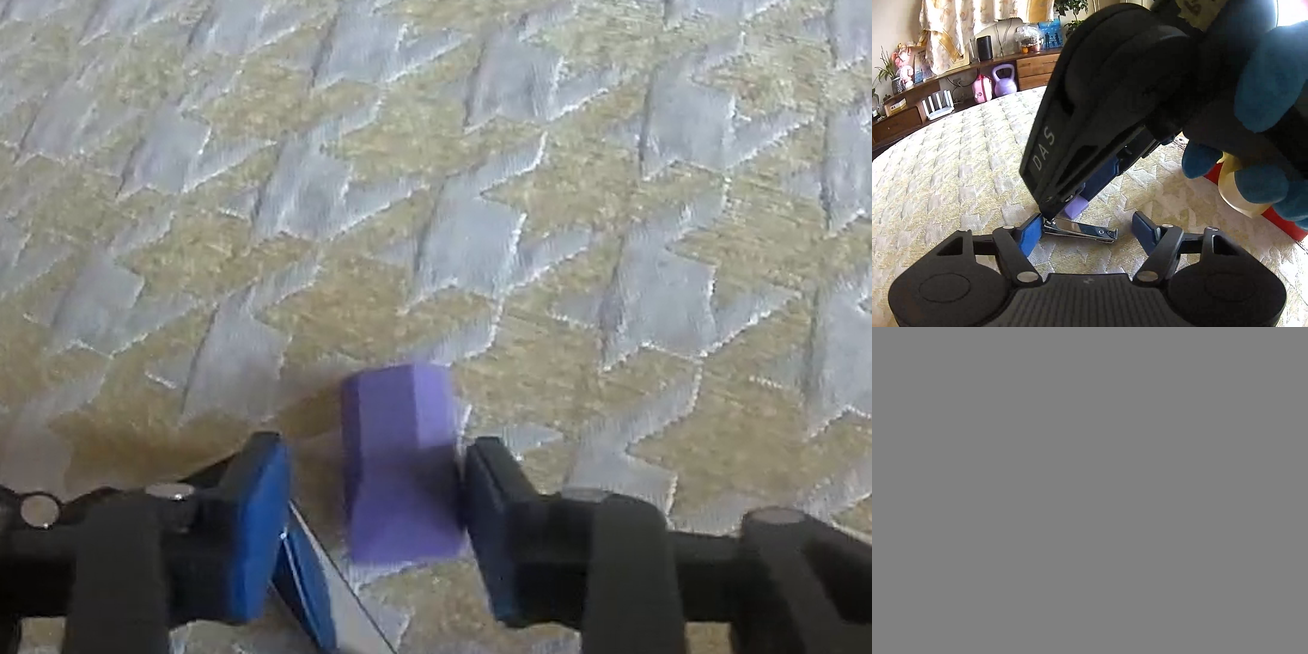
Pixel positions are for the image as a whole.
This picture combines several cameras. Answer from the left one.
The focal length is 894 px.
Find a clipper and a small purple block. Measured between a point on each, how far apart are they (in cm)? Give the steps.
Clipper: pixel (339, 611), depth ≈ 15.8 cm
Small purple block: pixel (398, 474), depth ≈ 14.5 cm
Offset across the image ≈ 3.3 cm
Depth offset = 15.8 - 14.5 = 1.3 cm
Total distance = sqrt(offset across the image^2 + depth offset^2) = sqrt(3.3^2 + 1.3^2) = 3.5 cm
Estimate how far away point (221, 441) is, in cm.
19.0
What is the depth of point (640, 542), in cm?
8.2
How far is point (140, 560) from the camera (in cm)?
7.7
